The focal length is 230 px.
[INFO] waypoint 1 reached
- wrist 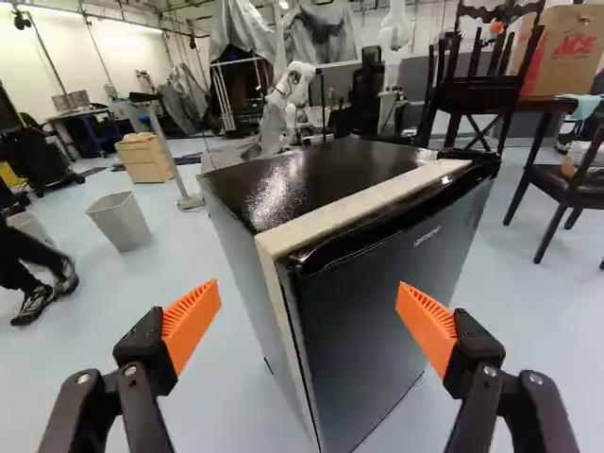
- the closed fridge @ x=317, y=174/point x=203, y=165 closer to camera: closed fridge @ x=317, y=174
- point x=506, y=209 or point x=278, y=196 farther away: point x=506, y=209
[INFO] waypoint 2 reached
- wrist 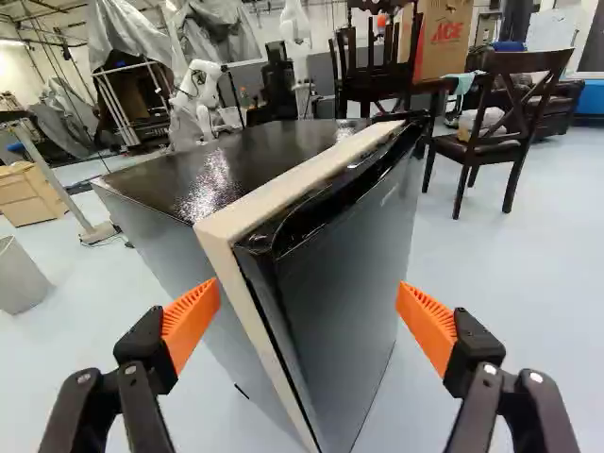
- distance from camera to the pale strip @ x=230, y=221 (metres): 0.19
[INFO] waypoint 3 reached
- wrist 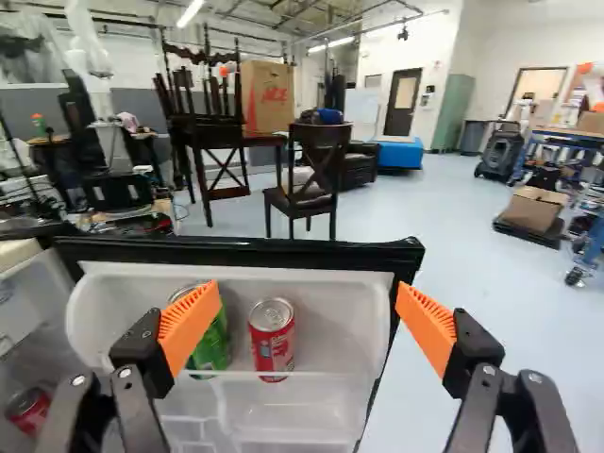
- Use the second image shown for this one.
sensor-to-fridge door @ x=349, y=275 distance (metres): 0.28
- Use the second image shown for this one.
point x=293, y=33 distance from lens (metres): 1.60
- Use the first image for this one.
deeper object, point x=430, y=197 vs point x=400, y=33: point x=400, y=33
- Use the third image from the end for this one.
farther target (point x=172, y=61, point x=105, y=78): point x=172, y=61
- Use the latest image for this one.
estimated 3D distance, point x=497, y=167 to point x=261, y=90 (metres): 3.88
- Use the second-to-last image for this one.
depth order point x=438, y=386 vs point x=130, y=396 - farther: point x=438, y=386
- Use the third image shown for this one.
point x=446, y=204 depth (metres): 2.74
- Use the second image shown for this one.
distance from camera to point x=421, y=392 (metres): 0.72
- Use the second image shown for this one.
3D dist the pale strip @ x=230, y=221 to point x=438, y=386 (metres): 0.88
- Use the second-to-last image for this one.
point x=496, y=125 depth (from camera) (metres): 1.20
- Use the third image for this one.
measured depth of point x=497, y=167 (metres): 3.67
